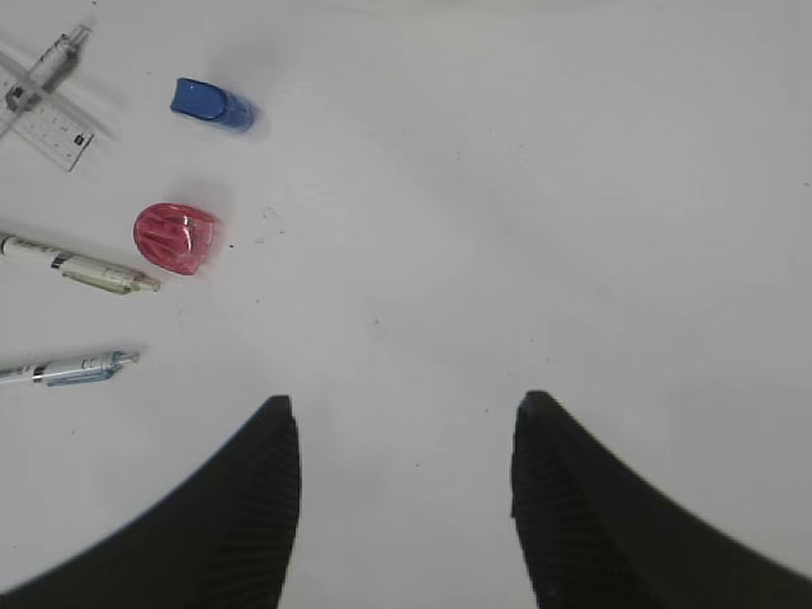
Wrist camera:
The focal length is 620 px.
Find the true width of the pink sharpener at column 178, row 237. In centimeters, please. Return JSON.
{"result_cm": 4.4}
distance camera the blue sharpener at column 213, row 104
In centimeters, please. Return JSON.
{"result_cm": 32.3}
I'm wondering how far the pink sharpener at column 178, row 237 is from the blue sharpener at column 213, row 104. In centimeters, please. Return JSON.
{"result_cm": 7.8}
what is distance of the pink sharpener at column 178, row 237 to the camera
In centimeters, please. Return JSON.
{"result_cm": 35.1}
